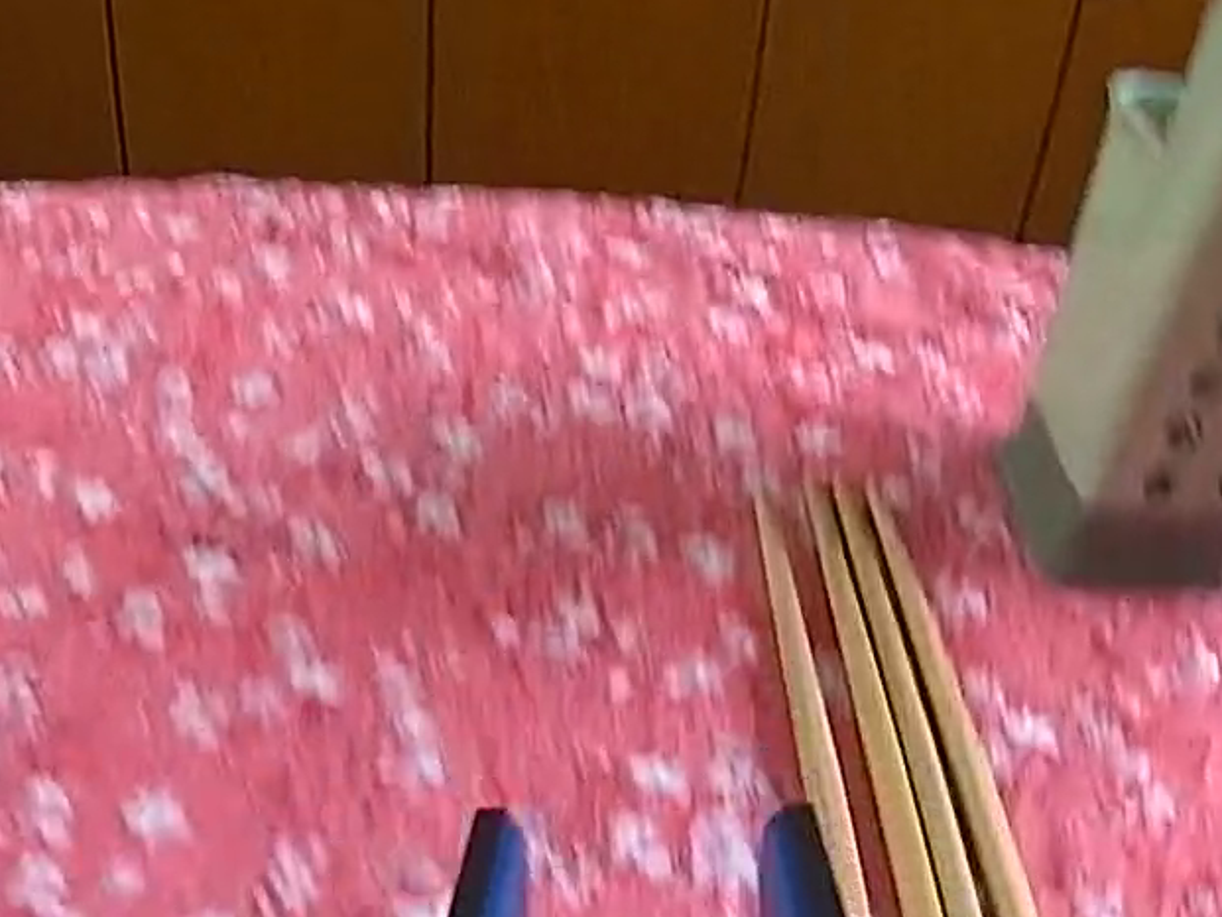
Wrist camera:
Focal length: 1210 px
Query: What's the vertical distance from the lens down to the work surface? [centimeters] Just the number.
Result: 18
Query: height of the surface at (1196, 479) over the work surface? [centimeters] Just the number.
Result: 3
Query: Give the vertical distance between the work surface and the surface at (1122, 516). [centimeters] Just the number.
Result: 2
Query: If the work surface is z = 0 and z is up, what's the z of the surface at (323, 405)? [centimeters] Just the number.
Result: 0
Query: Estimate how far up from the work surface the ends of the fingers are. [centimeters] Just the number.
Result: 7
